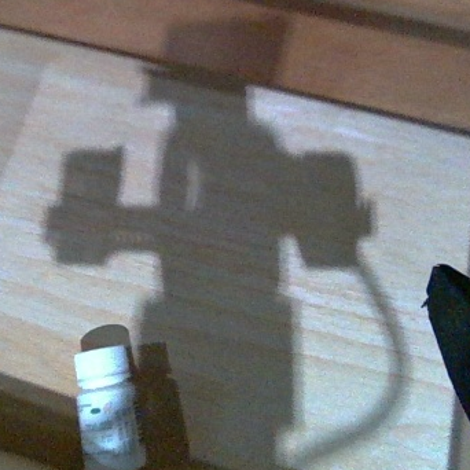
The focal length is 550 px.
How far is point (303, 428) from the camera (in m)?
0.271
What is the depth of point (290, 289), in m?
0.298
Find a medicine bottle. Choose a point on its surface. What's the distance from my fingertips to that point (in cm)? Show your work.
Where the fingertips would meet: pixel (200, 286), depth ~ 10.0 cm
Medicine bottle: pixel (109, 419), depth ~ 25.9 cm
Forward = object depth - fingertip depth = 25.9 - 10.0 = 15.9 cm
Right of the fingertips ~ -3.1 cm
Down from the fingertips ~ 9.9 cm
Total distance = sqrt(forward**2 + right**2 + down**2) = sqrt(15.9**2 + (-3.1)**2 + 9.9**2) = 19.0 cm
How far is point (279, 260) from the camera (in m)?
0.304
